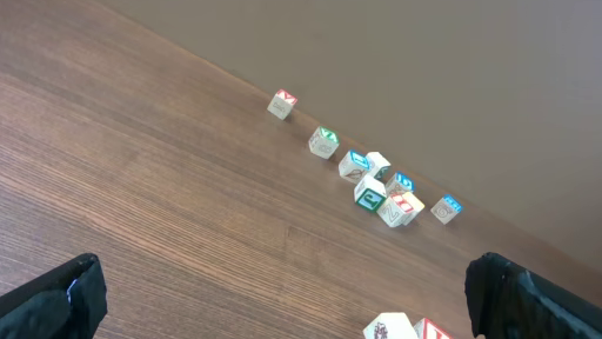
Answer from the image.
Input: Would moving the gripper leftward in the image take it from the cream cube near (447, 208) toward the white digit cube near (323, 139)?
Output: Yes.
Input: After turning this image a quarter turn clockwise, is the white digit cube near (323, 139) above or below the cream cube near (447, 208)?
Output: Above.
